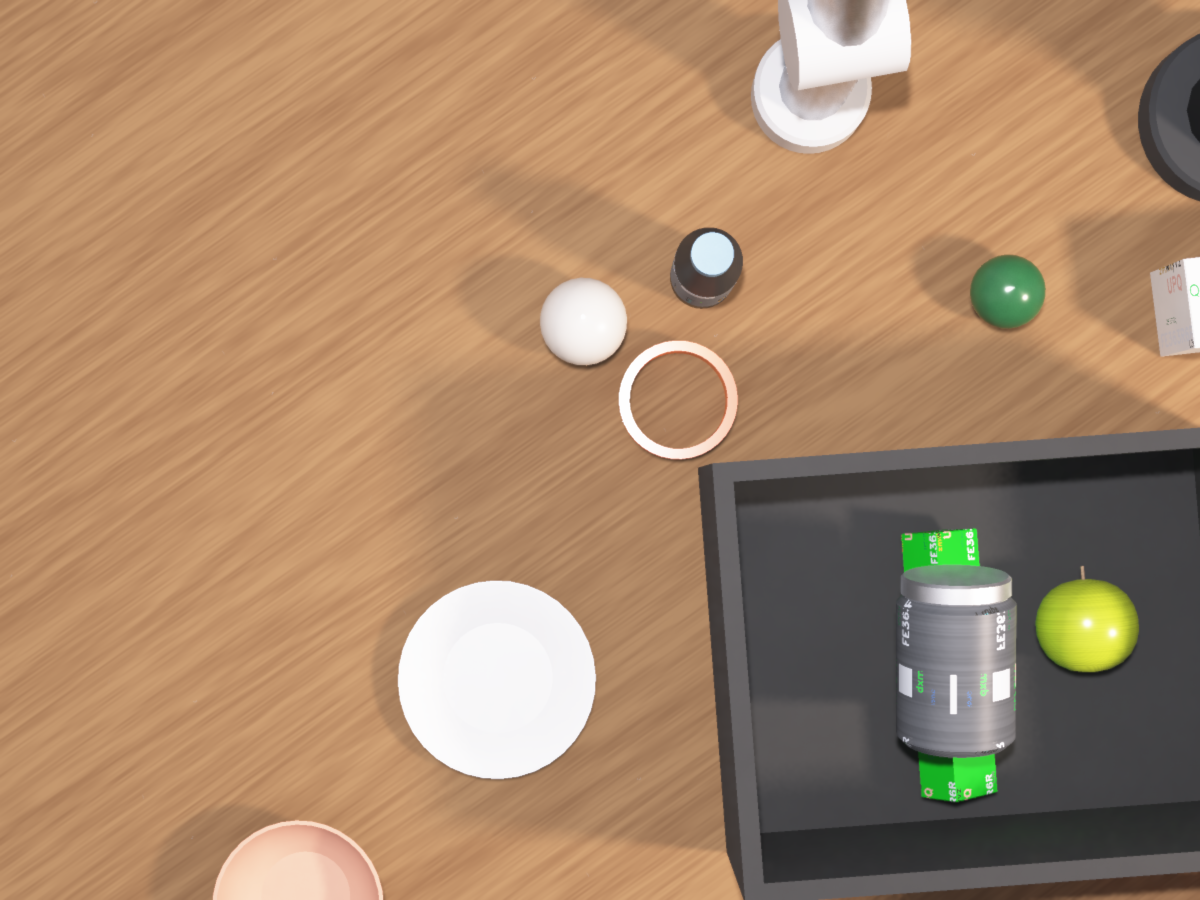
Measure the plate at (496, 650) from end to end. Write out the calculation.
Real span: about 15.1 cm
Opposite edges: (496, 581), (496, 778)
Span in pixels = 778 - 581 = 197 px
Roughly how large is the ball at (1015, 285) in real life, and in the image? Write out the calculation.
Real span: about 5.6 cm
Opposite edges: (976, 312), (1039, 270)
Span in pixels = sqrt((1039 - 976)^2 + (312 - 270)^2) = 76 px
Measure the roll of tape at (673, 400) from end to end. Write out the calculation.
Real span: about 9.0 cm
Opposite edges: (622, 418), (733, 381)
Span in pixels = sqrt((733 - 622)^2 + (418 - 381)^2) = 117 px
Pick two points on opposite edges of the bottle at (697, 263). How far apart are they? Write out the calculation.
Real span: about 4.8 cm
Opposite edges: (676, 253), (735, 282)
Span in pixels = sqrt((735 - 676)^2 + (282 - 253)^2) = 66 px
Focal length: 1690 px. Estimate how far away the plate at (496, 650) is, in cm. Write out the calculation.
Depth = focal length * real span / span in pixels = 1690 * 15.1 / 197 = 129.5 cm
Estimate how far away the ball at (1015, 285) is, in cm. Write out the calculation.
Depth = focal length * real span / span in pixels = 1690 * 5.6 / 76 = 124.5 cm
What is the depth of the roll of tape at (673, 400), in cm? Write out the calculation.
Depth = focal length * real span / span in pixels = 1690 * 9.0 / 117 = 130.0 cm
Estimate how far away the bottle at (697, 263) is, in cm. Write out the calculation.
Depth = focal length * real span / span in pixels = 1690 * 4.8 / 66 = 122.9 cm
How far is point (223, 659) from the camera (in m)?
1.317
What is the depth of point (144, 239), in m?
1.326
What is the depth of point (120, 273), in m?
1.325
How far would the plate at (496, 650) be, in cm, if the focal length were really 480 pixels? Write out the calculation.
Depth = focal length * real span / span in pixels = 480 * 15.1 / 197 = 36.8 cm
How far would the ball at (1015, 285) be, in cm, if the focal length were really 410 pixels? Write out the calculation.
Depth = focal length * real span / span in pixels = 410 * 5.6 / 76 = 30.2 cm
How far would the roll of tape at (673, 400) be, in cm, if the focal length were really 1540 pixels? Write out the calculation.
Depth = focal length * real span / span in pixels = 1540 * 9.0 / 117 = 118.5 cm
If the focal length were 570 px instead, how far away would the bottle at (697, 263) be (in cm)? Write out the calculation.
Depth = focal length * real span / span in pixels = 570 * 4.8 / 66 = 41.5 cm
